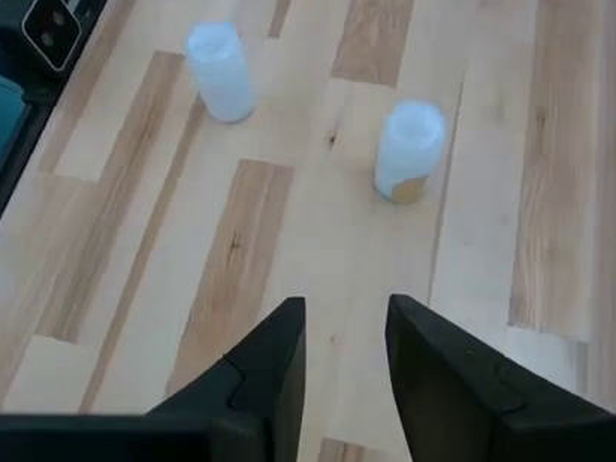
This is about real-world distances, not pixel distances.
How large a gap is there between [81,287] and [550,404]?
28.2 cm

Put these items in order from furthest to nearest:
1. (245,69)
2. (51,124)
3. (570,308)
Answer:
(51,124), (245,69), (570,308)

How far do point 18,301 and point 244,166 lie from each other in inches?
6.26

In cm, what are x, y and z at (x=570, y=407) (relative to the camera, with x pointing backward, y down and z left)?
(-6.1, 2.2, -3.3)

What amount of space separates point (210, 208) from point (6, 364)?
0.481ft

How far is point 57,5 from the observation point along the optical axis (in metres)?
0.321

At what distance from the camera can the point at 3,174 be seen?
319 mm

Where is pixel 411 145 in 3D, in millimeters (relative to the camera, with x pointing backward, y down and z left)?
(-249, -43, -53)

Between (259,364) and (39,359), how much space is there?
254 mm

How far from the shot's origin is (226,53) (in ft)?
0.909

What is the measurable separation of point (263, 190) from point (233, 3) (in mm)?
162

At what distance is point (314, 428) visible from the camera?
254 millimetres

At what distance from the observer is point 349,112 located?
1.076 ft

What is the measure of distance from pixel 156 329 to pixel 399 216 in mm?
159

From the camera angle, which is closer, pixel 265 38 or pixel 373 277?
pixel 373 277

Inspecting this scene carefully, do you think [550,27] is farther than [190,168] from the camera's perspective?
Yes

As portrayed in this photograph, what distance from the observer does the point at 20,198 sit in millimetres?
313

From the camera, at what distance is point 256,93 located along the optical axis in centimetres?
33.8

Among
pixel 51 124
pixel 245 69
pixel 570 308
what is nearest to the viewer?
pixel 570 308

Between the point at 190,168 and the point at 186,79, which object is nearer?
the point at 190,168

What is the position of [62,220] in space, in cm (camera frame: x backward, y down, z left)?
(-30.6, -0.7, 15.6)

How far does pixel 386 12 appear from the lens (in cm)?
36.1

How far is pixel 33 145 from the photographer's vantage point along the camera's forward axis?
0.327 m
